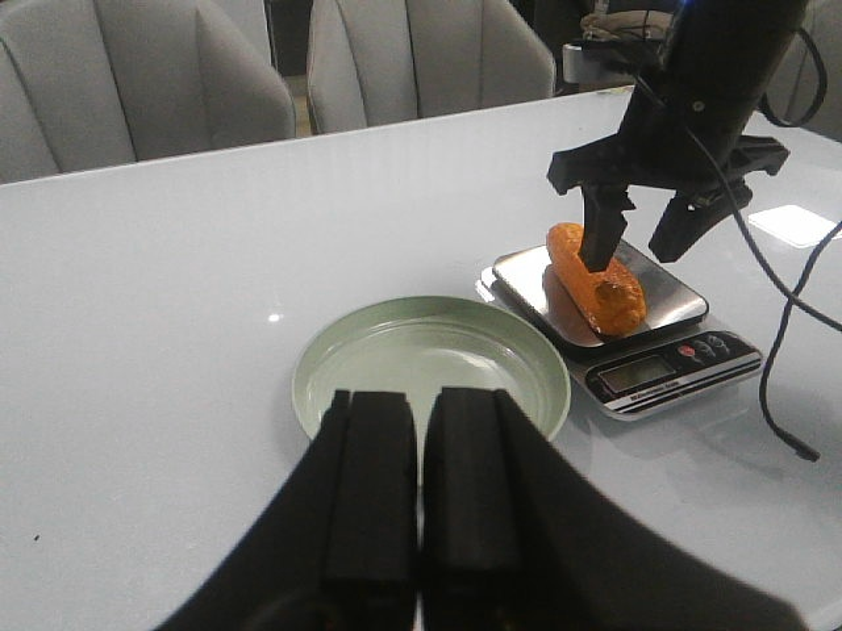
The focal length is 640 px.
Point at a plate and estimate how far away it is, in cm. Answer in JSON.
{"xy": [419, 345], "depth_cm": 52.3}
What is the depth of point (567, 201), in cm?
75.5
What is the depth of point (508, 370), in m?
0.495
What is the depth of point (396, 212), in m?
0.736
